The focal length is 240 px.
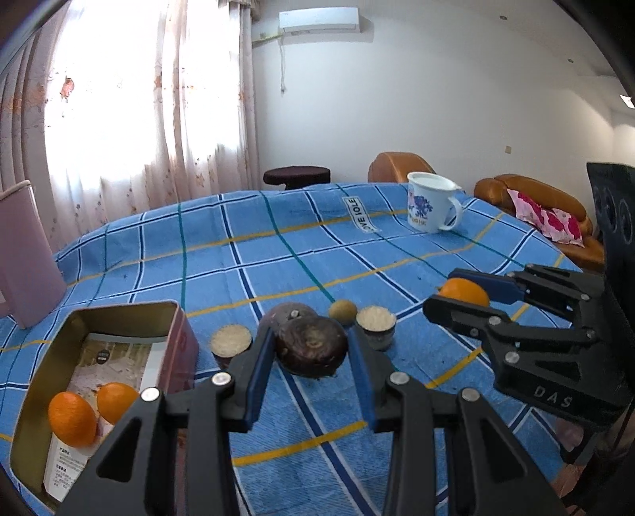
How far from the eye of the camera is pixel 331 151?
7.417 feet

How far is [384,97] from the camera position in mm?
1873

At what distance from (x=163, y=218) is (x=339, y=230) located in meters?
0.31

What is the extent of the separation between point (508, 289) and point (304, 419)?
0.16 m

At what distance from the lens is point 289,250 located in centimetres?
34.8

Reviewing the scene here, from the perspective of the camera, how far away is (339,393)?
161 mm

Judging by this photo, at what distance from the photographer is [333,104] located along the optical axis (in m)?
2.01

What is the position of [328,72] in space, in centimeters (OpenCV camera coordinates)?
(17.8, -198.4, 181.9)

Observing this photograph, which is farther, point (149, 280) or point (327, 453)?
point (149, 280)

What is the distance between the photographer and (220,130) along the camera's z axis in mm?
1688

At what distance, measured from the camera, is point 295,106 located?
206.0 centimetres

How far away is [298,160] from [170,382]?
2.54 metres

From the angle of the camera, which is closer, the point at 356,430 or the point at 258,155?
the point at 356,430

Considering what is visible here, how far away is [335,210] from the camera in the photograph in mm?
424

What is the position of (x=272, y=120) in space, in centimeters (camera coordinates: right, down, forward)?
(-39.3, -157.2, 215.4)

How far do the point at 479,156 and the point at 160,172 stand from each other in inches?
114.27

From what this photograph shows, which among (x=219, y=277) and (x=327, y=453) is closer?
(x=327, y=453)
